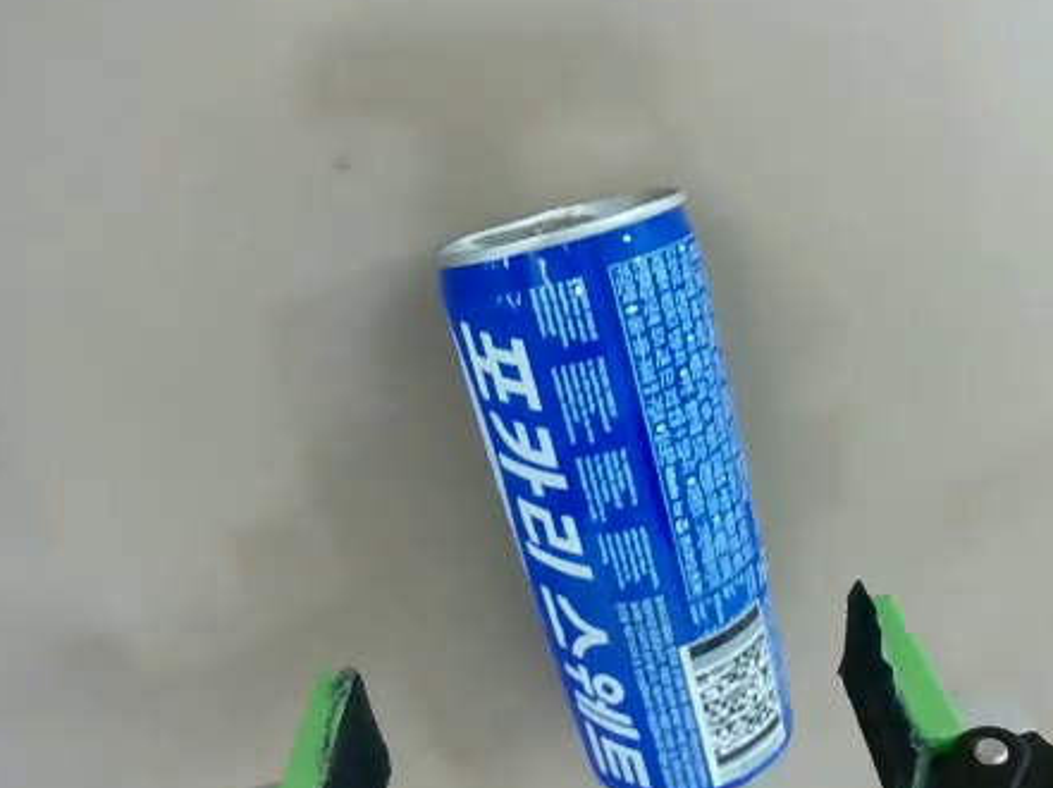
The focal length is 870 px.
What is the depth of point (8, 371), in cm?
17.8
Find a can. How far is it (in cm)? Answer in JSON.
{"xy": [619, 493], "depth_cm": 15.9}
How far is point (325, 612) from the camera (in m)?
0.21
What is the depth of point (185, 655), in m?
0.20
